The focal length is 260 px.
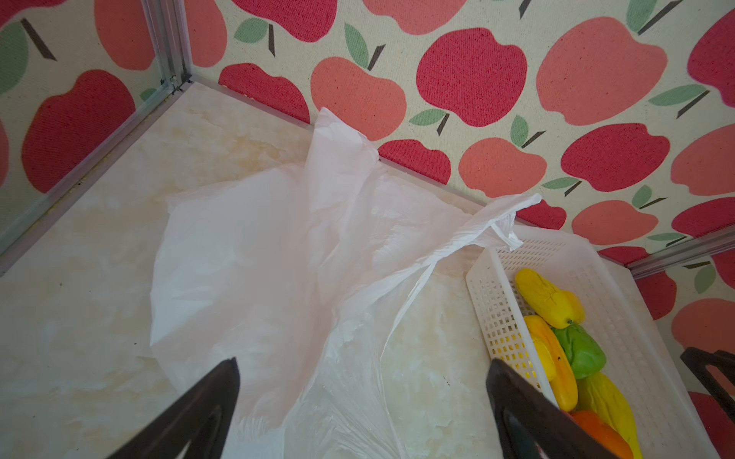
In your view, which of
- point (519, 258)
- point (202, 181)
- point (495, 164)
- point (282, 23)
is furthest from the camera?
point (495, 164)

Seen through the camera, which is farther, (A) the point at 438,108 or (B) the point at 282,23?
(A) the point at 438,108

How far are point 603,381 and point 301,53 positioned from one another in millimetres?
702

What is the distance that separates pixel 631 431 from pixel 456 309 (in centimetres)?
27.1

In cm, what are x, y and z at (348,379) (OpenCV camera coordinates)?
(-1.6, 18.0, 31.9)

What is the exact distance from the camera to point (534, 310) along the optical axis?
48.2 cm

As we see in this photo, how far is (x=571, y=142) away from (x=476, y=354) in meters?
0.425

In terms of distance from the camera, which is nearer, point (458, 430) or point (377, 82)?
point (458, 430)

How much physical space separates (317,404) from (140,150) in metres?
0.402

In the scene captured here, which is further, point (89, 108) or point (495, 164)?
point (495, 164)

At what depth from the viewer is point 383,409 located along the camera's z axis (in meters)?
0.319

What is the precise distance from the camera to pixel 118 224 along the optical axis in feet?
1.036

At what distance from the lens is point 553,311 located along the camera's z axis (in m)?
0.421

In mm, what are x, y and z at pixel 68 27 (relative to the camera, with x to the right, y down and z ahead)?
(-349, -219, 305)

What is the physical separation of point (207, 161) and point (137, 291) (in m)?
0.197

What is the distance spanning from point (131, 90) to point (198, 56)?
0.419 ft

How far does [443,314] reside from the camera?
418 mm

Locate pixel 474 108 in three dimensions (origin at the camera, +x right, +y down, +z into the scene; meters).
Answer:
(0.211, -0.203, 0.483)

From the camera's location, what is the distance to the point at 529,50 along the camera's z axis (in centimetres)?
40.4

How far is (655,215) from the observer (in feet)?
1.985

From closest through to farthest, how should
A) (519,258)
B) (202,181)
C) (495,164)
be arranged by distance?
(202,181)
(519,258)
(495,164)

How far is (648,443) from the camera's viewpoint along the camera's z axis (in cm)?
37.3

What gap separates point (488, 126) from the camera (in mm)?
504
